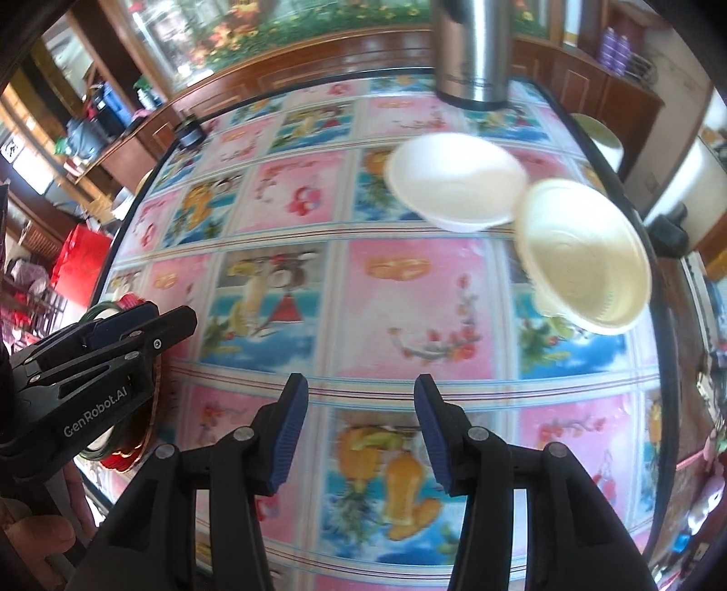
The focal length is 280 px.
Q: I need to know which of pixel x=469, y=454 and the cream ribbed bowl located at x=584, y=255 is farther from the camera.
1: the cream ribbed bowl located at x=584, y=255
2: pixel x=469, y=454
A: 1
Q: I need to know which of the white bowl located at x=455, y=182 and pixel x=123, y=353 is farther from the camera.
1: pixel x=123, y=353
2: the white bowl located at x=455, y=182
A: 2
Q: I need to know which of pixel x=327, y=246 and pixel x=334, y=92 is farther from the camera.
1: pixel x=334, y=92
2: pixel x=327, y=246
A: 1
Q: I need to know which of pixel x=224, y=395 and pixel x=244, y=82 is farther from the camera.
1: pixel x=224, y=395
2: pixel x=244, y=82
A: 2
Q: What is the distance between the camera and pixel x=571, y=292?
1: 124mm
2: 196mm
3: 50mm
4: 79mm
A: 2
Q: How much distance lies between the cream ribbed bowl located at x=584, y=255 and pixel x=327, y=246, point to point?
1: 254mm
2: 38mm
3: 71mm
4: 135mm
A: 1
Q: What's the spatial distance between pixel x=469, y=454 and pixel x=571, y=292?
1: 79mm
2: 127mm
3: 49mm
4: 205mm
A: 4
